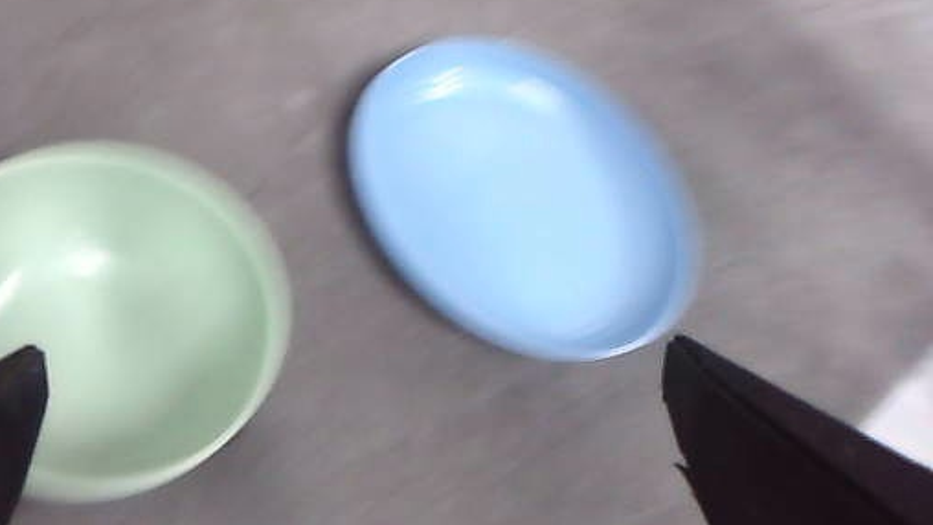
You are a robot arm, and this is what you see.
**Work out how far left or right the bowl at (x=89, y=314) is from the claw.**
11.5cm to the left.

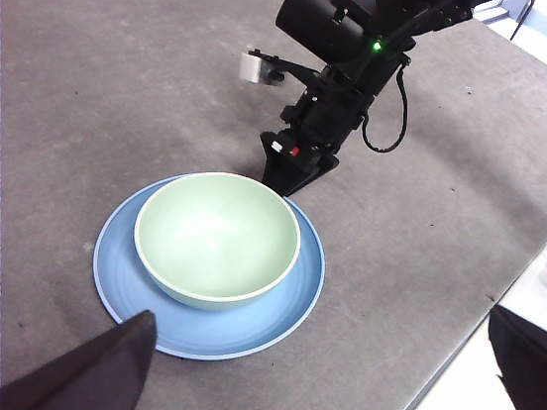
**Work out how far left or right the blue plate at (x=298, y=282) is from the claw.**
2.6cm to the left.

